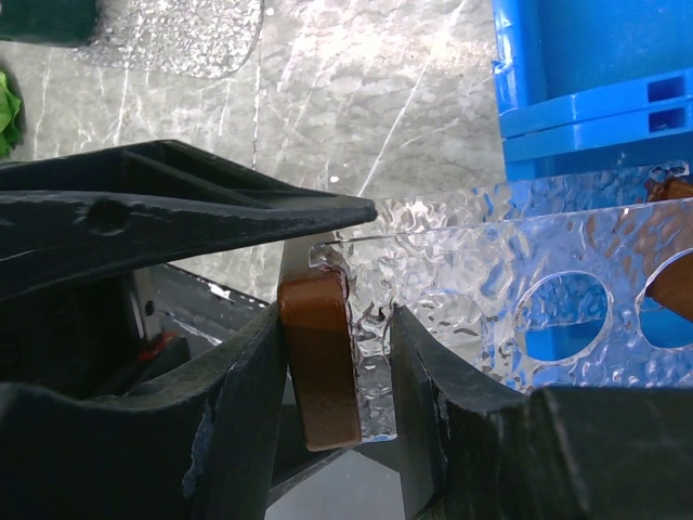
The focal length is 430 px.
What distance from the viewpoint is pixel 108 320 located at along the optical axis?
0.15 metres

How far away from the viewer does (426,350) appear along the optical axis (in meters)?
0.10

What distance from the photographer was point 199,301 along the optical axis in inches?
18.34

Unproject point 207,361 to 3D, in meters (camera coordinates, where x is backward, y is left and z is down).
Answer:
(-0.091, 0.031, 0.022)

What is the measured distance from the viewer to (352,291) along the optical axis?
13.5 centimetres

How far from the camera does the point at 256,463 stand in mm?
91

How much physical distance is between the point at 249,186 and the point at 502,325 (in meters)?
0.10

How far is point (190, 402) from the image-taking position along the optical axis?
6.1 cm

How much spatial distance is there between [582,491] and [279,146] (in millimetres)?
366

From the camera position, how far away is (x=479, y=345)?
0.15 metres

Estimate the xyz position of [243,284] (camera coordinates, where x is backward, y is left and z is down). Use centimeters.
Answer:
(-43.1, 11.3, 2.7)

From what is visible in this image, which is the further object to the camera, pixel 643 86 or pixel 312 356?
pixel 643 86

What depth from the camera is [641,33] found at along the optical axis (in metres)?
0.23

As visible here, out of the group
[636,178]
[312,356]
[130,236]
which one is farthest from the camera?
[636,178]

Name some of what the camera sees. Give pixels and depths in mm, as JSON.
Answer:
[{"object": "brown block", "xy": [318, 374], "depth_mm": 130}, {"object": "tray", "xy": [454, 281], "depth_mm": 142}]

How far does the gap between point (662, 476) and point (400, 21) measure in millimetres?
321

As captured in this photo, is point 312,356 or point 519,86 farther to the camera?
point 519,86

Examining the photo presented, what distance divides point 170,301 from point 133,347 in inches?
13.97
